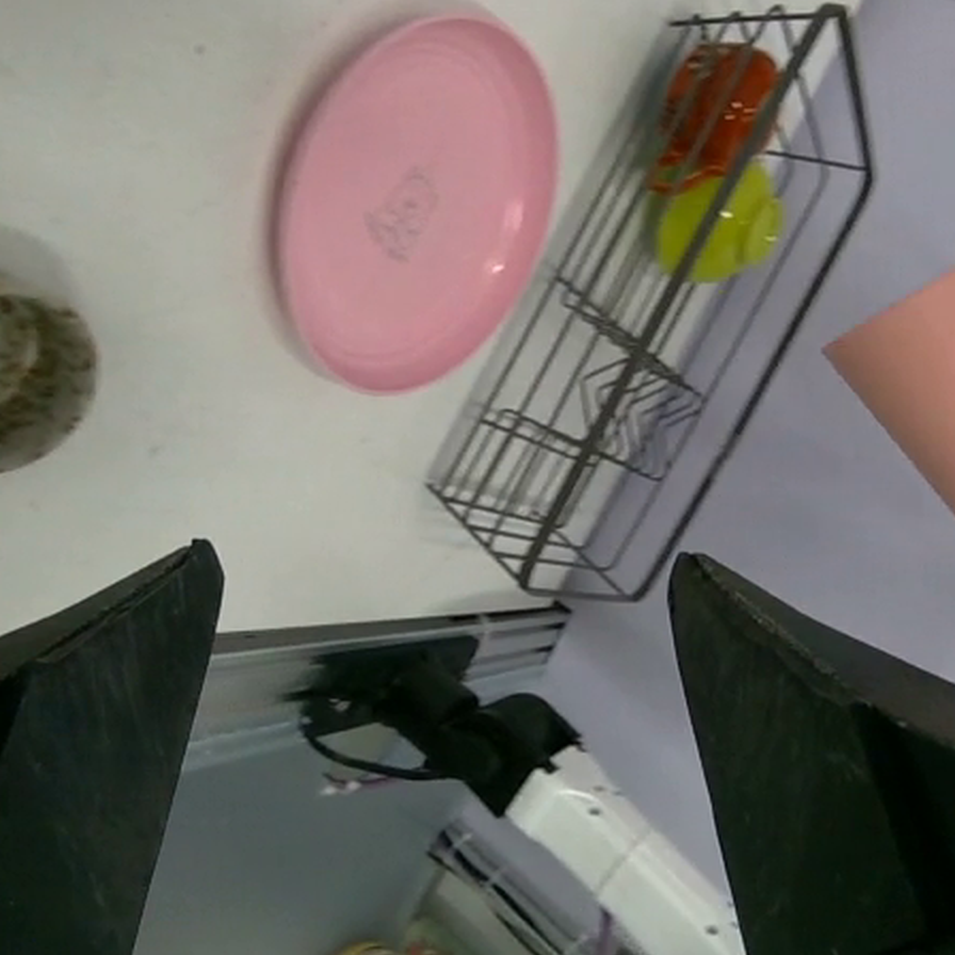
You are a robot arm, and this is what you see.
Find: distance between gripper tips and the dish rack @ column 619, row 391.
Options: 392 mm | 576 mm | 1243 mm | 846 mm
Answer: 392 mm
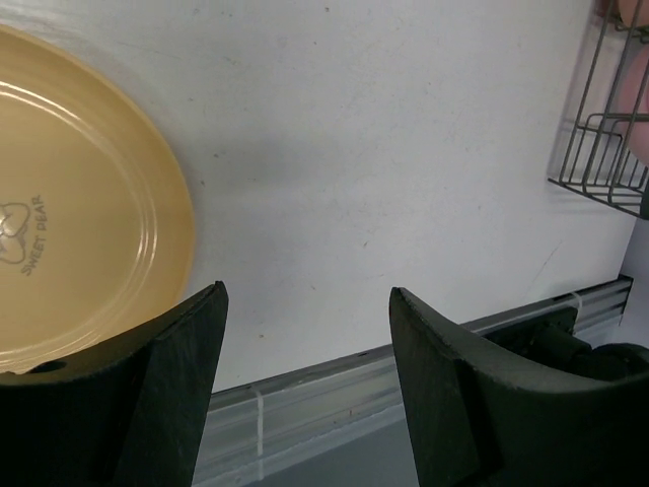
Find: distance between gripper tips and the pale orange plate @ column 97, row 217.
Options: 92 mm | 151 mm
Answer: 151 mm
